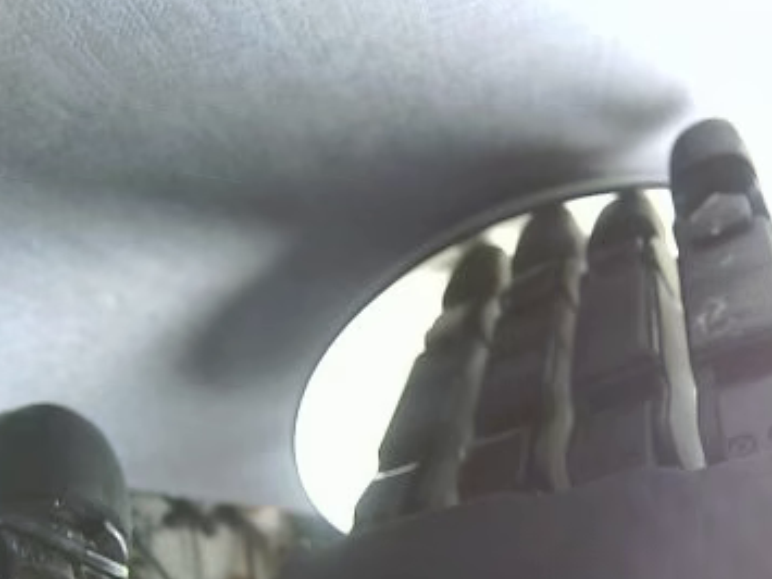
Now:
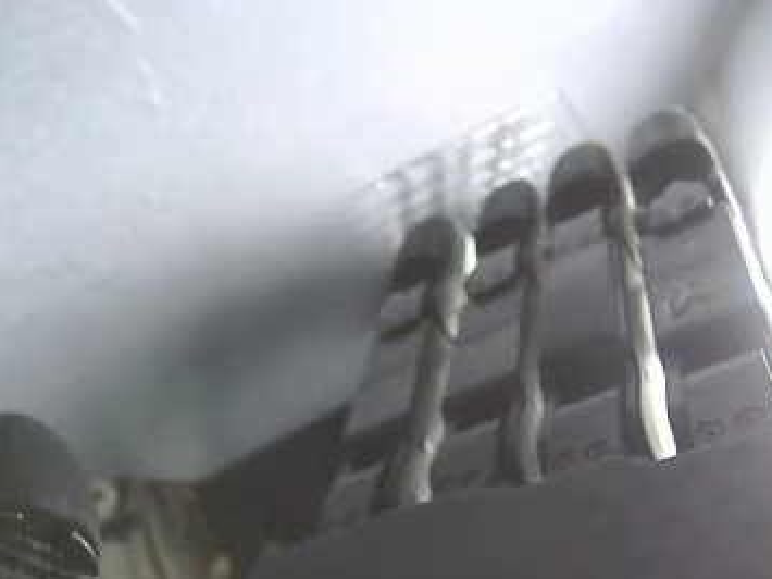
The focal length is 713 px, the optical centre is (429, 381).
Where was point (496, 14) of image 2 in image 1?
out of view
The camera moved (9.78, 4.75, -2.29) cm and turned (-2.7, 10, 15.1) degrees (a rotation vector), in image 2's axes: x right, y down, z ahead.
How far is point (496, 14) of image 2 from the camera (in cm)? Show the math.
In image 1: out of view, so can't triangulate
Depth by eye: about 32.4 cm
